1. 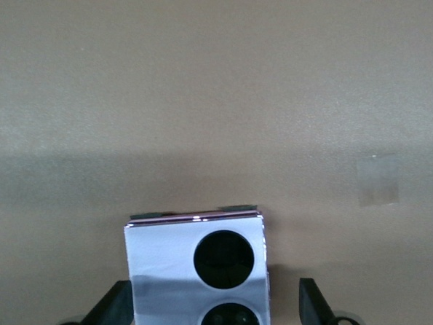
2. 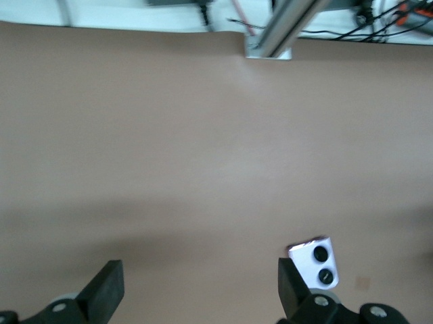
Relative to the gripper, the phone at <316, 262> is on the right.
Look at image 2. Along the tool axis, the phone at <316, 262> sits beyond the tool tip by 27 cm.
